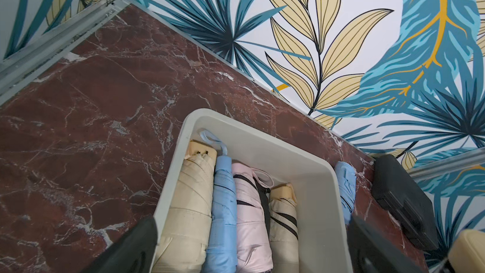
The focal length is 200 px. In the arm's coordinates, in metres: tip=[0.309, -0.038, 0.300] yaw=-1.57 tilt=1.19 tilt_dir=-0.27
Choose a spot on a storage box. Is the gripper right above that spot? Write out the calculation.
Storage box: pixel (292, 166)
Where the gripper would land: (138, 253)
Offset right in the image ≈ 0.213 m
Offset up in the image ≈ 0.132 m
Image right, in the arm's axes = (cos(yaw), sin(yaw)) = (cos(-1.57), sin(-1.57)) = (0.001, -1.000)
Image up, in the arm's axes = (-sin(yaw), cos(yaw)) = (1.000, 0.001)
Move = offset right * image right + offset up * image up = 0.213 * (0.001, -1.000) + 0.132 * (1.000, 0.001) = (0.132, -0.213) m
Goal = tip + move = (0.309, -0.038) + (0.132, -0.213) = (0.441, -0.251) m
Length of the move = sqrt(0.132^2 + (-0.213)^2) = 0.251 m
Lined up (within 0.02 m)? 0.251 >= 0.02, so no
